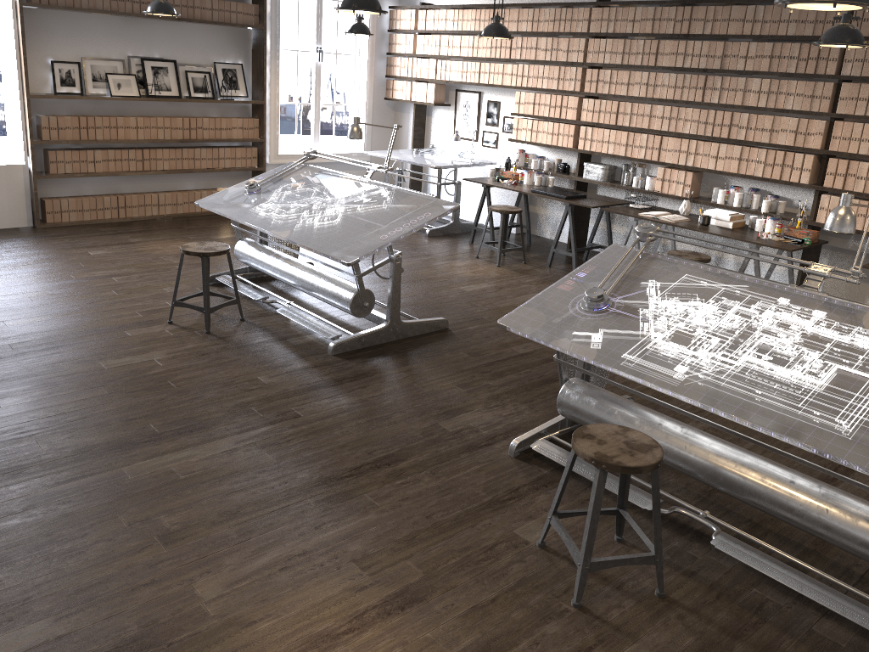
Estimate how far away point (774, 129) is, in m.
6.034
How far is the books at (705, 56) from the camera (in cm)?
637.9
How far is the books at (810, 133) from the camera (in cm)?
583.3
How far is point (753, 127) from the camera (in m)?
6.135
